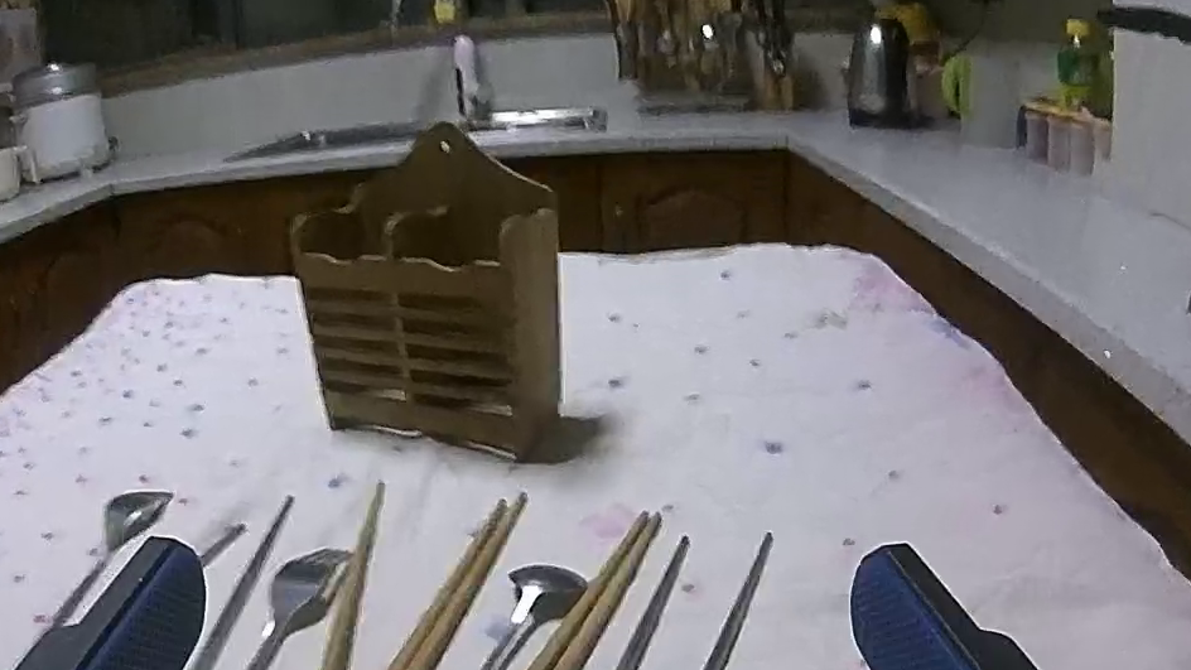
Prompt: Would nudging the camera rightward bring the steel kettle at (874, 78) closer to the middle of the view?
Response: yes

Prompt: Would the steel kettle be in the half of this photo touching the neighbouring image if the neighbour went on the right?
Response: yes

